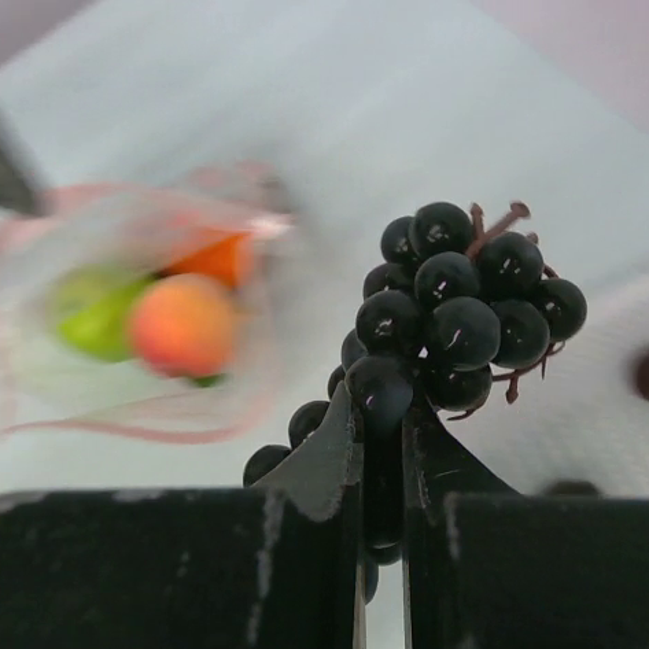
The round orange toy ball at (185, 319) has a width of 2.9 inches.
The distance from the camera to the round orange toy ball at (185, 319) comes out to 15.0 inches.
